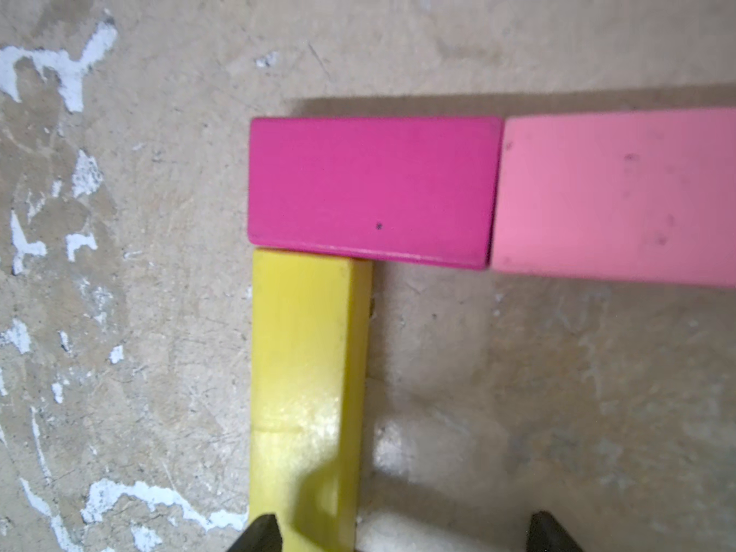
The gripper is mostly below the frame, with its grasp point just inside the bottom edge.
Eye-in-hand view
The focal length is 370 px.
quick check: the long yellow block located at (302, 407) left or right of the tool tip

Relative to the end effector, the long yellow block located at (302, 407) falls on the left.

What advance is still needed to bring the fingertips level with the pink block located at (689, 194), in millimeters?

Only counting the approach direction, the pink block located at (689, 194) is forward of the fingertip plane by 6 mm.

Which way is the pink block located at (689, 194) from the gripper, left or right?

To reach the pink block located at (689, 194), the hand has to go right.

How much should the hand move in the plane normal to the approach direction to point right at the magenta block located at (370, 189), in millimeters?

To line the gripper up with the magenta block located at (370, 189) in its own frame, it should move 7 mm left and 76 mm up.

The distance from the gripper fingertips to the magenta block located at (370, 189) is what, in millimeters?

Straight-line range from the fingertips to the magenta block located at (370, 189): 80 mm.

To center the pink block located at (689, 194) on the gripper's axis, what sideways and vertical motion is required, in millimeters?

The alignment correction needed for the pink block located at (689, 194) in the tool frame is 51 mm right and 78 mm up.

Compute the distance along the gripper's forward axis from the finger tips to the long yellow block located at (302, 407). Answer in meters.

The remaining forward travel before the fingers are even with the long yellow block located at (302, 407) is 0.015 m.

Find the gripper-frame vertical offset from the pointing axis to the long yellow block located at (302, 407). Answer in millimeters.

In the gripper's frame, the vertical correction needed to align with the long yellow block located at (302, 407) is 27 mm up.

